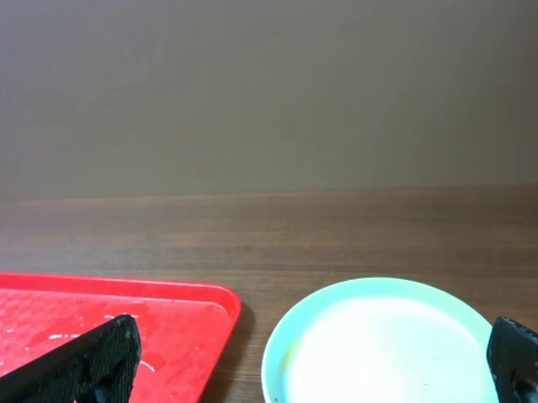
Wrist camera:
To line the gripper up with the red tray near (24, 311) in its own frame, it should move 319 millimetres left and 204 millimetres down.
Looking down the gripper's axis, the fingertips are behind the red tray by 233 millimetres.
